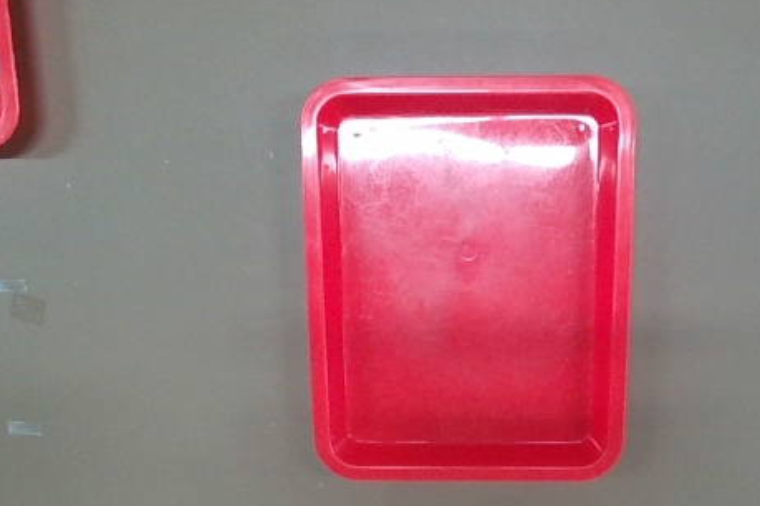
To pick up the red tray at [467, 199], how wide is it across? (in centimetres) 26.0
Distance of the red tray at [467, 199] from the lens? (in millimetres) 539
